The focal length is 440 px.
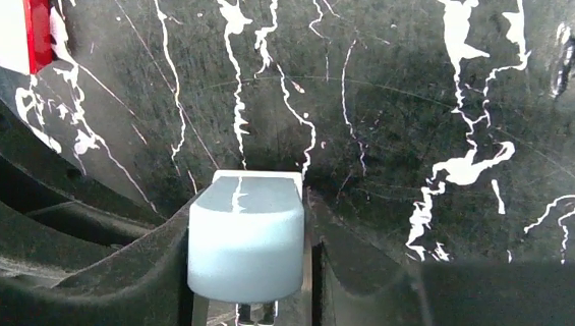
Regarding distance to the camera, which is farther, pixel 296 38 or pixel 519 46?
pixel 296 38

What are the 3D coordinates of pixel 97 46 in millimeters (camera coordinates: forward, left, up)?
(167, 74, 45)

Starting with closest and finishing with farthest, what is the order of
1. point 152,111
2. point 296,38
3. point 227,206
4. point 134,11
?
point 227,206 < point 296,38 < point 134,11 < point 152,111

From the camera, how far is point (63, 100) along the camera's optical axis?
19.4 centimetres

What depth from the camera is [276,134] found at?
14.9 centimetres

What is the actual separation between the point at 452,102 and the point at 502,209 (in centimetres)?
3.5

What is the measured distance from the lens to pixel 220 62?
14.4 cm

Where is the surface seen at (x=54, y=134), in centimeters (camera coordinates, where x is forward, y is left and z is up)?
(21.1, 11.3, 1.4)

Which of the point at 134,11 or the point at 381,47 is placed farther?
the point at 134,11

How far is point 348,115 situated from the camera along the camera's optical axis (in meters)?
0.133

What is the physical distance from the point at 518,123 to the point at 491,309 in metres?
0.093

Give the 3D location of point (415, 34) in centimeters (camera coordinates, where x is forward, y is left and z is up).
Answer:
(11.2, -3.3, 3.3)

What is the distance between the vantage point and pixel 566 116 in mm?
106

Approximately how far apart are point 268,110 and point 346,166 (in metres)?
0.031

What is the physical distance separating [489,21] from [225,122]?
90 millimetres

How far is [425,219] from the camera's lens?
0.139 metres

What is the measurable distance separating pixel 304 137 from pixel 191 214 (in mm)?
55

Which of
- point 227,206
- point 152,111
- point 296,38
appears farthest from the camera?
point 152,111

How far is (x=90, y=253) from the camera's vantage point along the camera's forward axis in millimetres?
146

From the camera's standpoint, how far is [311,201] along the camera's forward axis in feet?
0.436

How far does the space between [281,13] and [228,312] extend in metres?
0.149

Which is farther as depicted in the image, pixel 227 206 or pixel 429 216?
pixel 429 216

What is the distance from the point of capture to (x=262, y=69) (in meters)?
0.138
